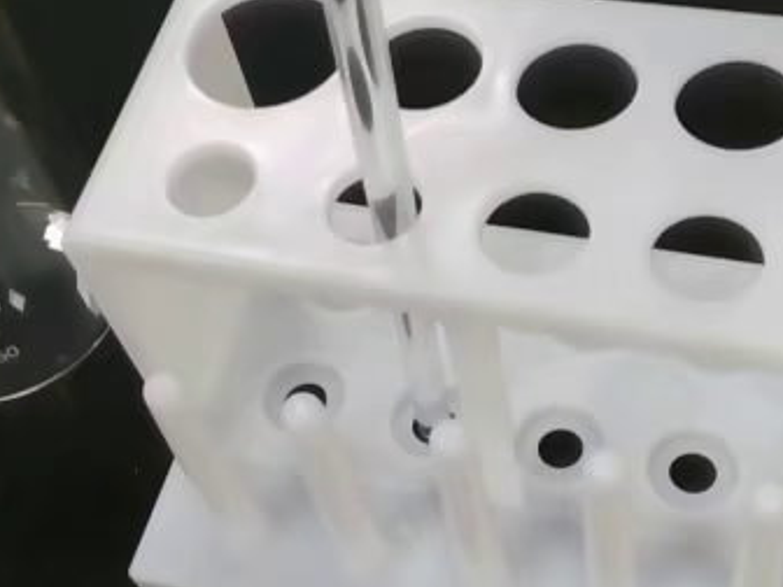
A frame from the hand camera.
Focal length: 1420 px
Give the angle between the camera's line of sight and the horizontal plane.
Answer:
56 degrees
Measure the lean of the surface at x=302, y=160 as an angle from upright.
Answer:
89 degrees
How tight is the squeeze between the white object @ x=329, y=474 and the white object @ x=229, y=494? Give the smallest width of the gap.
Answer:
1.7 centimetres
